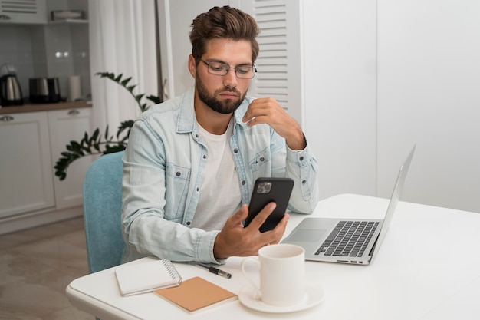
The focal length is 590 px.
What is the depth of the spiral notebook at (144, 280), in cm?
123.7
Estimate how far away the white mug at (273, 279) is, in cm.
105.7
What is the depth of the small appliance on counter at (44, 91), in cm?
468.0
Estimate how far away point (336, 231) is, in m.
1.455
